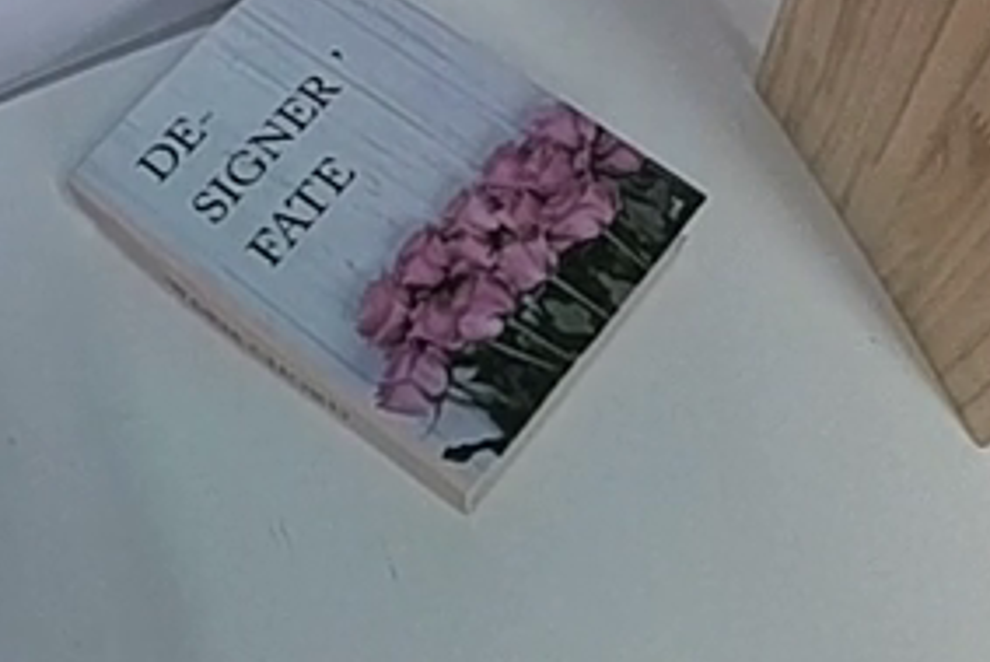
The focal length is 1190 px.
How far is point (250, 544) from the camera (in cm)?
47.9
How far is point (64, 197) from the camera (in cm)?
53.9
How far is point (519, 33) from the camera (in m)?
0.550
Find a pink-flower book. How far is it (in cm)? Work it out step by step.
Pixel: (407, 225)
Endpoints: (263, 360), (491, 58)
Span in the image = √((491 - 263)² + (360 - 58)²) = 378 px
Real span ≈ 16.1 cm
Distance from the camera = focal length · real span / span in the image = 1190 · 16.1 / 378 = 50.7 cm
